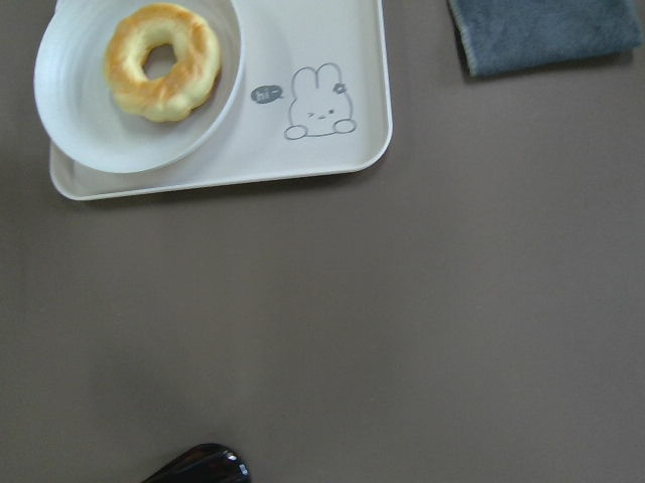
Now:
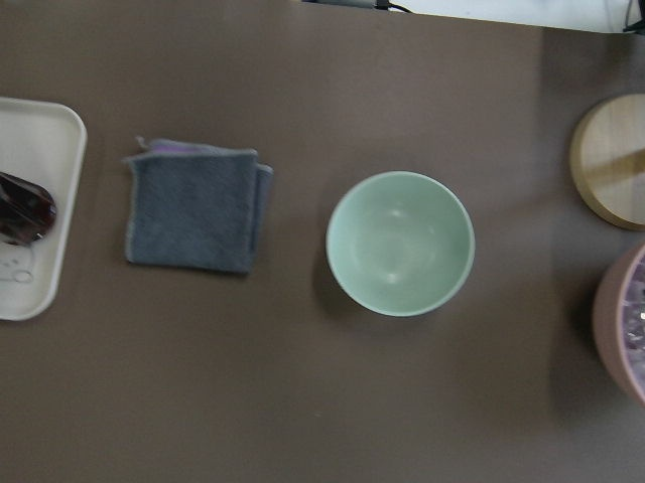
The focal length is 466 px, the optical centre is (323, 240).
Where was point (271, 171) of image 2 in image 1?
out of view
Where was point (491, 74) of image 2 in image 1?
out of view
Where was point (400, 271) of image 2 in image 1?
out of view
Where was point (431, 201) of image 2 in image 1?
out of view
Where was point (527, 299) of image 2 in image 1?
out of view
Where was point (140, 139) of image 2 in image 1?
out of view
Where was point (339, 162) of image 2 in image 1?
out of view
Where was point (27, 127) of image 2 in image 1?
out of view
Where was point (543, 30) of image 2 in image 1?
out of view
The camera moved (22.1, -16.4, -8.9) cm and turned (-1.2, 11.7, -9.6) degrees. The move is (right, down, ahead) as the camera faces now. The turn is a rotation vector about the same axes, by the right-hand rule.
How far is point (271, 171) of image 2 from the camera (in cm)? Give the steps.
In image 1: out of view, so can't triangulate
Depth by eye ≈ 48.4 cm
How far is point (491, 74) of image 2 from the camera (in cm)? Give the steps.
In image 1: out of view, so can't triangulate
Depth by eye ≈ 51.0 cm
